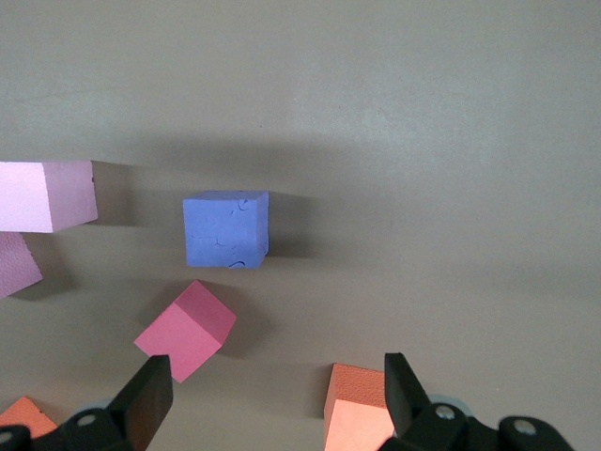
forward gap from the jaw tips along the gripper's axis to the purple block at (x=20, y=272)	0.20 metres
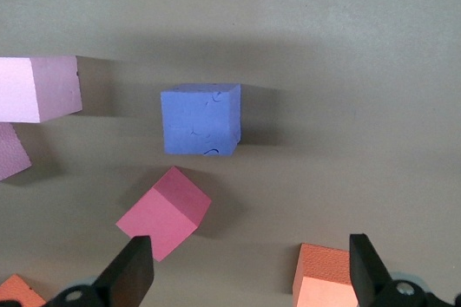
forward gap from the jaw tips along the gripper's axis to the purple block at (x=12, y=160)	0.20 metres
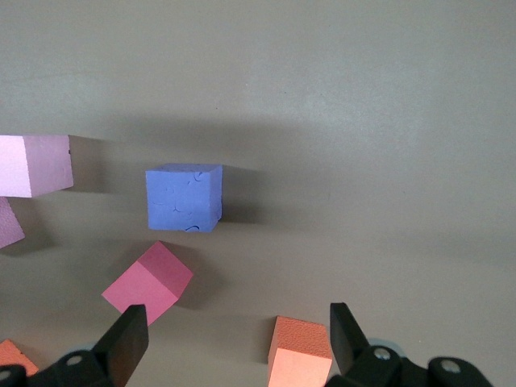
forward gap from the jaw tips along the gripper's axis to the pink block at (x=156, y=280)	0.15 metres
